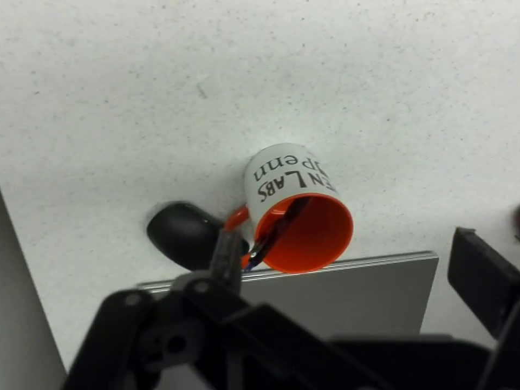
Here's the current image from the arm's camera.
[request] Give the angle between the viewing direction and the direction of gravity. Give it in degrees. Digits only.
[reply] 31
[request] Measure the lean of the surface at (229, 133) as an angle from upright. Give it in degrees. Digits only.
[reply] 90
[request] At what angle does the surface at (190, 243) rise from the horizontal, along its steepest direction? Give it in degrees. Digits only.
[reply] 5
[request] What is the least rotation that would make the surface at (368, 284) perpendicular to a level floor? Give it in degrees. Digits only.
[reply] 89
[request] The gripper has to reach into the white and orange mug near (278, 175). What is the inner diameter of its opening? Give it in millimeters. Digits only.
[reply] 76
